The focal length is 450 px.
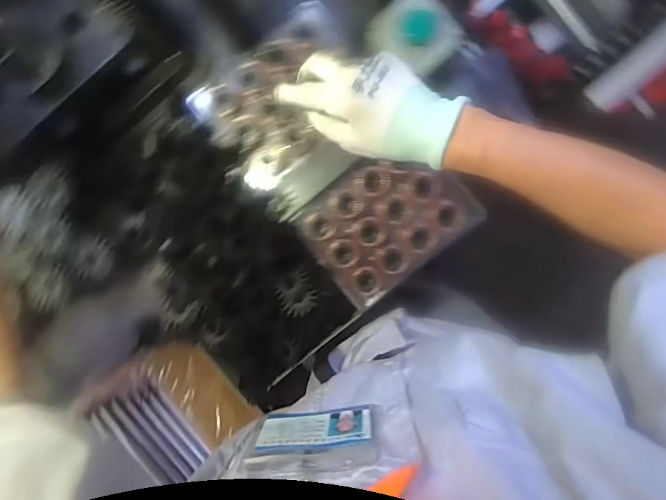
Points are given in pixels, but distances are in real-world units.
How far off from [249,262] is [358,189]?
168 mm

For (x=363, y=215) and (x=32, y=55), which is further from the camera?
(x=363, y=215)

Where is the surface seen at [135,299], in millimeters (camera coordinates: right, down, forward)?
(-274, 69, 620)

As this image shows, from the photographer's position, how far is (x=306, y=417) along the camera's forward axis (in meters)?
0.38

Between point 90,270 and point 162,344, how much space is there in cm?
15.0

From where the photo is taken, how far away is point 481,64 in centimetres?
92.6

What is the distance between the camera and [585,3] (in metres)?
0.73

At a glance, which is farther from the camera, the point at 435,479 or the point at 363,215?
the point at 363,215

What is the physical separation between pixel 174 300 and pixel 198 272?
1.82 inches

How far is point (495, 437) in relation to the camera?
28.0 cm

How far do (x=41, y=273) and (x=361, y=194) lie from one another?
0.40 meters

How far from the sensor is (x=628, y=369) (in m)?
0.28

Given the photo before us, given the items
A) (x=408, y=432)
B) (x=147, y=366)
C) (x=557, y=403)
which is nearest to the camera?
(x=557, y=403)

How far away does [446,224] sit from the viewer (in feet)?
1.91

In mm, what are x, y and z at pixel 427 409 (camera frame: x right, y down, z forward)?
(72, 121, 340)

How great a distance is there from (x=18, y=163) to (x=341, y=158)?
389mm

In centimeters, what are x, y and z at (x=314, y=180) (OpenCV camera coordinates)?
(-2.5, -9.3, 59.3)

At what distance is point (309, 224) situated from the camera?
59.5cm

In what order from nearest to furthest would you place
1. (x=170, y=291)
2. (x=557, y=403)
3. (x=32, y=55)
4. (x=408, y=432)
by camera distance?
(x=557, y=403)
(x=408, y=432)
(x=32, y=55)
(x=170, y=291)

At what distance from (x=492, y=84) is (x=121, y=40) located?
2.377 feet

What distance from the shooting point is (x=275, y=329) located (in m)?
0.62

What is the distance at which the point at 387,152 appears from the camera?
0.39 metres

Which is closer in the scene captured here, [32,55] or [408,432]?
[408,432]
